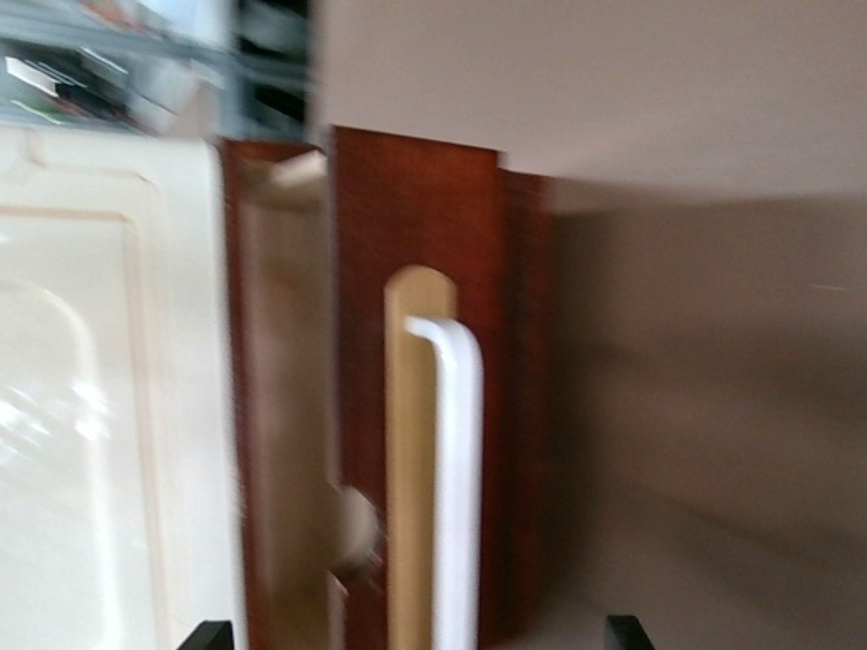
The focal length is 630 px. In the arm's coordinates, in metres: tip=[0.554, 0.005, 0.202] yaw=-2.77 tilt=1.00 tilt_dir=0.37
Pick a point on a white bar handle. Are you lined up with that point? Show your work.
White bar handle: pixel (452, 500)
Where the gripper would land, going straight down: (817, 471)
Gap right in the image ~ -0.074 m
Gap up in the image ~ -0.006 m
Image right, in the arm's axes = (cos(yaw), sin(yaw)) = (cos(-2.77), sin(-2.77)) = (-0.932, -0.363)
Image up, in the arm's axes = (-sin(yaw), cos(yaw)) = (0.363, -0.932)
Move = gap right * image right + gap up * image up = -0.074 * (-0.932, -0.363) + (-0.006) * (0.363, -0.932) = (0.067, 0.032) m
Target = tip + move = (0.554, 0.005) + (0.067, 0.032) = (0.621, 0.037) m
Distance to move = sqrt(0.067**2 + 0.032**2) = 0.074 m
Lined up (within 0.02 m)? 0.074 >= 0.02, so no
